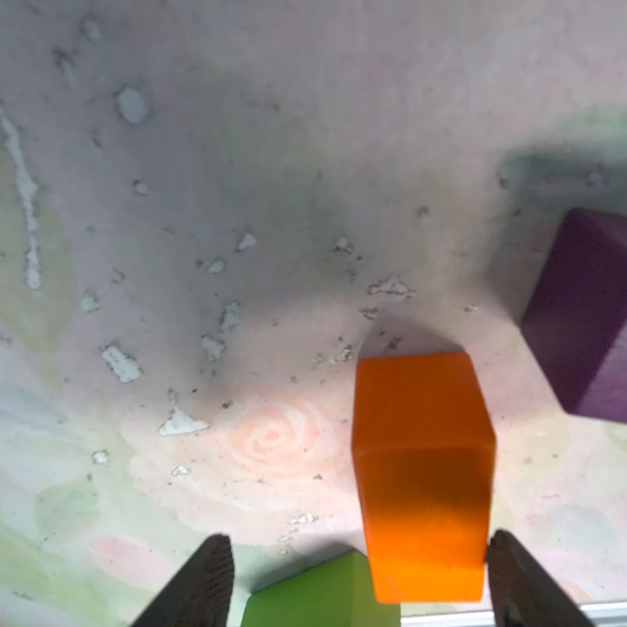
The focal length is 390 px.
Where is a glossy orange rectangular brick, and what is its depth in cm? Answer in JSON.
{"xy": [419, 487], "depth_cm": 8.3}
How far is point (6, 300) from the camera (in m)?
0.097
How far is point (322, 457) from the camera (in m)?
0.120
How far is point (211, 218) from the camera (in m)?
0.084
